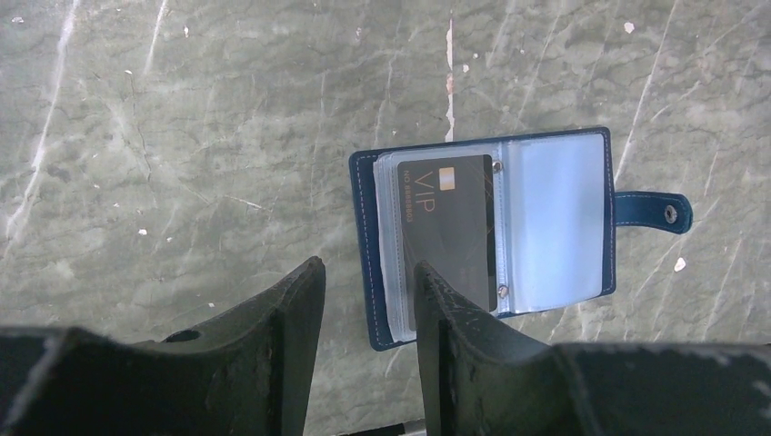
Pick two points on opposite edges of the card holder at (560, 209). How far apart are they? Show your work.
Physical span ≈ 9.9 cm
Edge pixels: (514, 136), (534, 310)
Span in pixels = √((534 - 514)² + (310 - 136)²) = 175 px
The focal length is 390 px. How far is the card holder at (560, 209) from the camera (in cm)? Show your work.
Depth = focal length · physical span / span in pixels = 390 · 9.9 / 175 = 22.1 cm
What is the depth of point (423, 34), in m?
0.20
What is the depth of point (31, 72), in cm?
15.5
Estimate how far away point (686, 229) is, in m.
0.20
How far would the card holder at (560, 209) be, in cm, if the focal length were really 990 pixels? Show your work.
Depth = focal length · physical span / span in pixels = 990 · 9.9 / 175 = 56.0 cm
